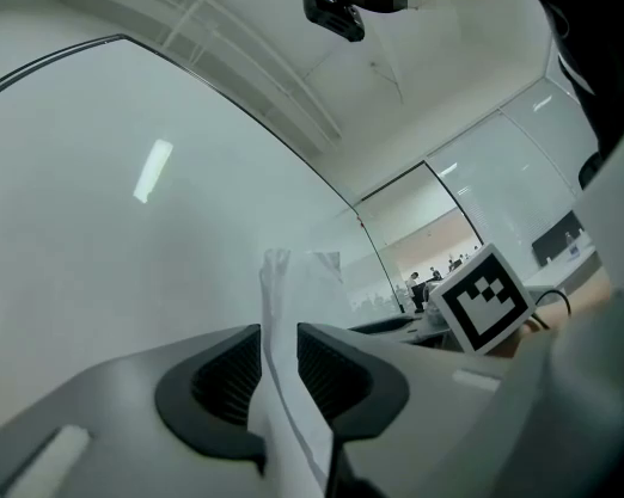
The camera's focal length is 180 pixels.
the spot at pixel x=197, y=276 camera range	11.7 cm
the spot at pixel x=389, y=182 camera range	219.1 cm
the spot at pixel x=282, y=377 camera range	14.0 cm
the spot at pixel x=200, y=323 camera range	10.4 cm
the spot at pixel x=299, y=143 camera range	261.7 cm
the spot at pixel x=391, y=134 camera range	220.4 cm
